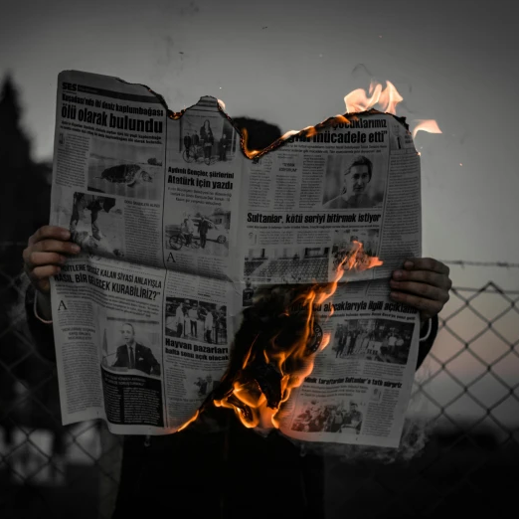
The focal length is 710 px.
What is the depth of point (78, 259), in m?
1.069
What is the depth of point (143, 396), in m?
1.084
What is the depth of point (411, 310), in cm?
108.5
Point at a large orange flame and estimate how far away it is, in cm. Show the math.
Position in the image: (282, 352)
Opposite edges: (179, 430), (362, 247)
Size in the image = √((362 - 179)² + (430 - 247)²) = 259 px
Real size ≈ 39.0 cm
Distance from the camera = focal length × real size / size in the image = 710 × 39.0 / 259 = 106.9 cm
